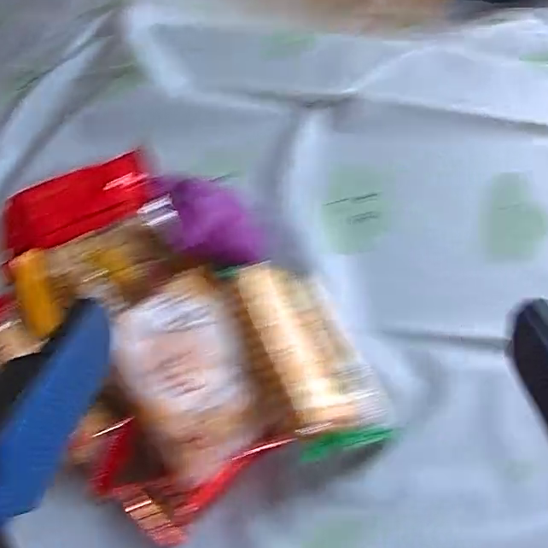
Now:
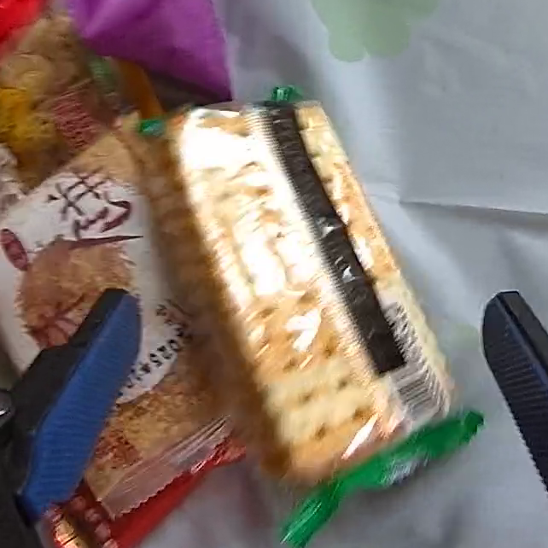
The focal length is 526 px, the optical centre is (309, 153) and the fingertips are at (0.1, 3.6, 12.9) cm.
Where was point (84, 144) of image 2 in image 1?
[173, 284]
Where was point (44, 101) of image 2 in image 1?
[139, 261]
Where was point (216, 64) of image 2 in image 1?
[262, 250]
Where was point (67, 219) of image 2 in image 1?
[160, 319]
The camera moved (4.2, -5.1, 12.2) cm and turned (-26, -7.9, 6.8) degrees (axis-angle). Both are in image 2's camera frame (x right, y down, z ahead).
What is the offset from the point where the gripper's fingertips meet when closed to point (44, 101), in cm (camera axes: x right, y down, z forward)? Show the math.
In image 1: (139, 261)
Lens distortion: too large to triangulate
Depth by eye ≈ 15.5 cm
Right of the camera ≈ -8.6 cm
Down from the camera ≈ -1.7 cm
Offset = (right, down, depth) - fingertips = (-8.6, -1.7, 15.5) - (0.1, 3.6, 12.9) = (-8.7, -5.3, 2.6) cm
Would the fingertips close on that exact spot? no
